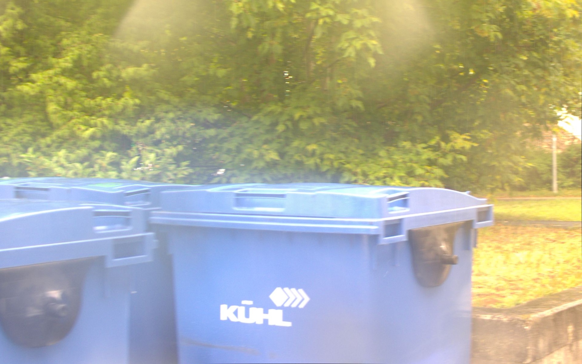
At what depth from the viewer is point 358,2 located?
7742 mm

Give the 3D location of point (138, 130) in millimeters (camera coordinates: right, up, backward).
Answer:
(-1238, 387, -8543)

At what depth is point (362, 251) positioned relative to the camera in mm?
4025

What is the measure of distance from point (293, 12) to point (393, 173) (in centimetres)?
156

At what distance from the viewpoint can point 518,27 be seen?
31.9 feet

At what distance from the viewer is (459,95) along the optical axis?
33.7ft

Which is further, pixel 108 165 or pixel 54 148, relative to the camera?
pixel 54 148

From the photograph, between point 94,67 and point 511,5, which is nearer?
point 94,67

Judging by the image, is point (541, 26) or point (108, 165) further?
point (541, 26)

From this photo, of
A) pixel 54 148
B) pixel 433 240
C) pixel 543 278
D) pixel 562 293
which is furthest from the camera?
pixel 54 148

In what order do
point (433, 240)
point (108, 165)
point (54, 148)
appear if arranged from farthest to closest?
point (54, 148), point (108, 165), point (433, 240)

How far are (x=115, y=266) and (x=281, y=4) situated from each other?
4.21 metres

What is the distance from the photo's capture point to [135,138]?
823 cm

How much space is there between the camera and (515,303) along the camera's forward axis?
550cm

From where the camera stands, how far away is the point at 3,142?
8.66m

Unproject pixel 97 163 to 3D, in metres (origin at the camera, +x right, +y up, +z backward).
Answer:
(-1.50, 0.12, -8.15)

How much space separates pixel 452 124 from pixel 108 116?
364 cm

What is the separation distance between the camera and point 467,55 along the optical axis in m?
10.5

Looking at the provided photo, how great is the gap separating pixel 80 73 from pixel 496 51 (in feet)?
13.3

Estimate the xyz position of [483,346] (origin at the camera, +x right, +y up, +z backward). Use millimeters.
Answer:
(875, -751, -4669)

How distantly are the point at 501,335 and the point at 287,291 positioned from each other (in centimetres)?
107

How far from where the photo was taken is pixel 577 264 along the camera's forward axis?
22.6 ft

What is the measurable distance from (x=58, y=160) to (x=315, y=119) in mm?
2153
